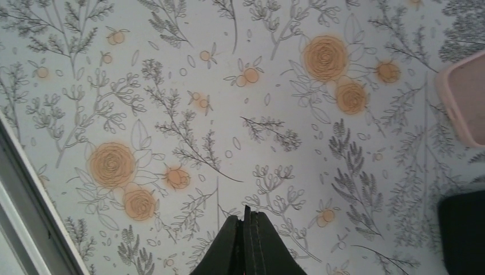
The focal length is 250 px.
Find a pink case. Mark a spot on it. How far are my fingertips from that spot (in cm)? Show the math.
Where the fingertips would meet: pixel (248, 227), depth ~ 9.5 cm
Pink case: pixel (460, 80), depth ~ 20.9 cm
Ahead = object depth - fingertip depth = 20.9 - 9.5 = 11.4 cm
Right of the fingertips ~ 18.5 cm
Down from the fingertips ~ -8.5 cm
Straight-line distance = sqrt(ahead**2 + right**2 + down**2) = sqrt(11.4**2 + 18.5**2 + (-8.5)**2) = 23.3 cm
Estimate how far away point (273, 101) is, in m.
0.209
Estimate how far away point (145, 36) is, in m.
0.205
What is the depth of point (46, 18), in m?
0.202
